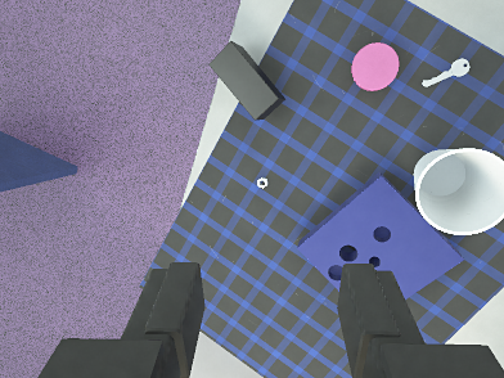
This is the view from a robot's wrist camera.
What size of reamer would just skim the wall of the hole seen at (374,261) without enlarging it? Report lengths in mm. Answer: about 14 mm
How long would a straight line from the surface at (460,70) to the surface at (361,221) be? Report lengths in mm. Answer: about 205 mm
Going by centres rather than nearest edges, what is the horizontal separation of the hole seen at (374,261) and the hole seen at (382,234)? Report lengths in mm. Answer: about 38 mm
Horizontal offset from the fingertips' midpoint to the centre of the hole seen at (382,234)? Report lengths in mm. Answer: about 118 mm
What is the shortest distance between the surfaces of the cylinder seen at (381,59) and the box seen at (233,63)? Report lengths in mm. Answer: about 86 mm
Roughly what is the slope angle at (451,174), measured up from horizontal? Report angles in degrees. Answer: about 0°
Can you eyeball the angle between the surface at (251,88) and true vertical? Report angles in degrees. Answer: about 90°
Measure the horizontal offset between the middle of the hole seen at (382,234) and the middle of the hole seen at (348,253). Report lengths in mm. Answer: about 49 mm
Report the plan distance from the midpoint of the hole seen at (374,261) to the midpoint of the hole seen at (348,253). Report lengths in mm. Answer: about 34 mm
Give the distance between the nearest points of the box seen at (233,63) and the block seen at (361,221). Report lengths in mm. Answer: about 150 mm
